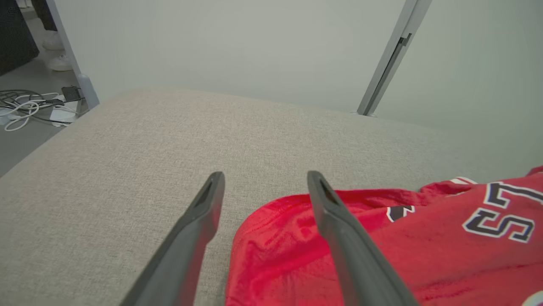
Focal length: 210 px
Taking the spot at (484, 238) as the reference, the spot at (183, 51) is farther away by 17.8 in.
Judging by eye, the spot at (244, 213) is 8.2 in from the camera.
The picture puts the spot at (331, 24) at a depth of 22.4 in.
Seen from the camera, the spot at (331, 197) lies at a depth of 3.3 in.
